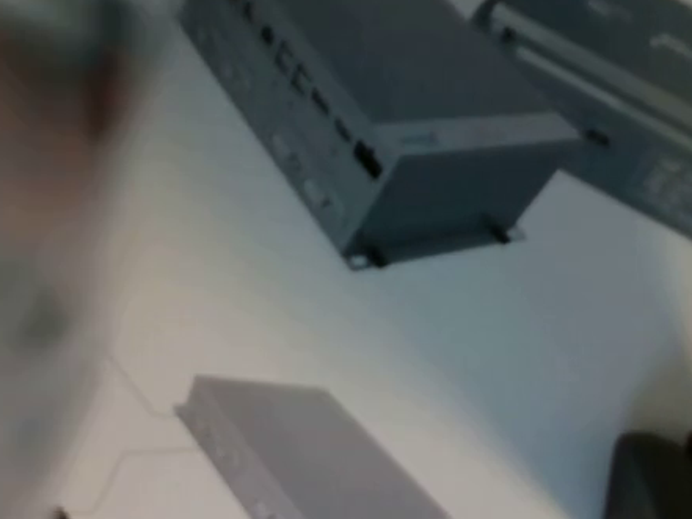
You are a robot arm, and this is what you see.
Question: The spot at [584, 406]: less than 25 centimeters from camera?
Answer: Yes

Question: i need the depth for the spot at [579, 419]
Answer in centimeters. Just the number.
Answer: 12.9

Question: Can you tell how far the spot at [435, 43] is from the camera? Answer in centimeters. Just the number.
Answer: 11.9

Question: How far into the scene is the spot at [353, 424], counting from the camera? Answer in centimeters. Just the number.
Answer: 13.2

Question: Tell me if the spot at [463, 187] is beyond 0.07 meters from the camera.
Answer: Yes

